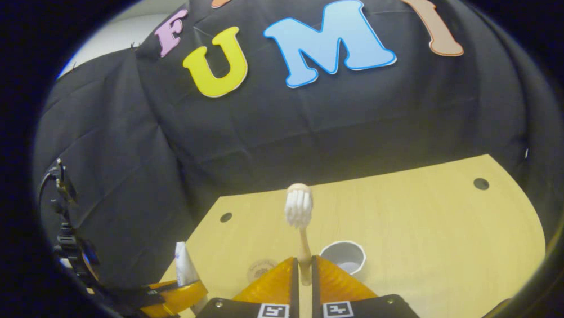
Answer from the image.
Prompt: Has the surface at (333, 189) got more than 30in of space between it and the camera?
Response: Nope

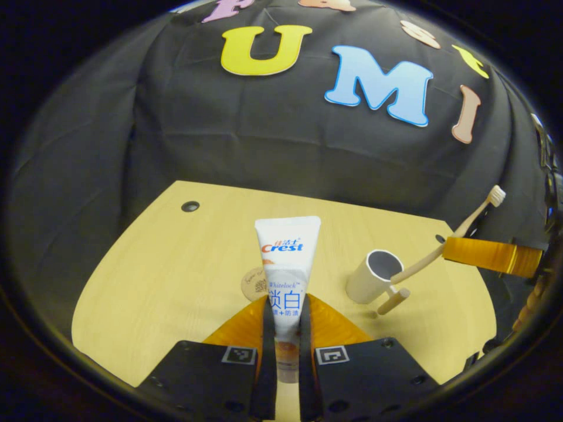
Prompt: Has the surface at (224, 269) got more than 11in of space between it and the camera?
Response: Yep

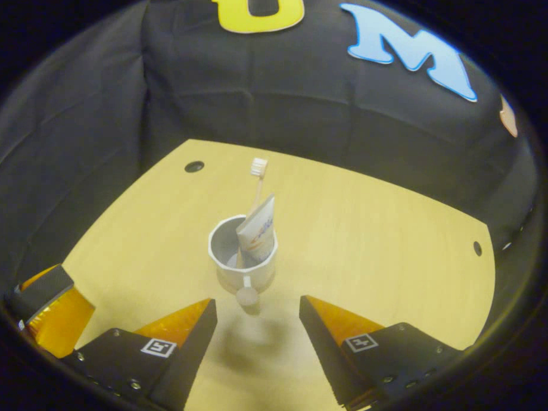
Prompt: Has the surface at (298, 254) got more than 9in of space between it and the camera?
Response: Yep

